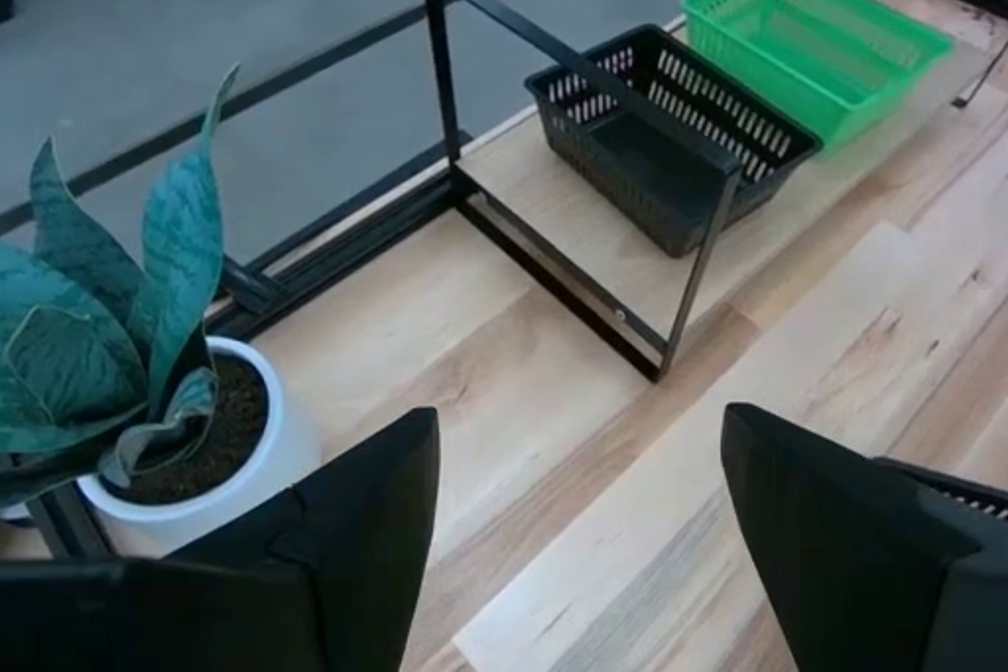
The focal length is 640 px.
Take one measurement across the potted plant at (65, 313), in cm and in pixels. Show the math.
Actual span ~ 15.2 cm
Opposite edges: (33, 168), (109, 513)
Span in the image = sqrt((109 - 33)**2 + (513 - 168)**2) = 353 px
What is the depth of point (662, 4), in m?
2.168
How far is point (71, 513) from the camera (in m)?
0.336
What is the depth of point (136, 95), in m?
1.874
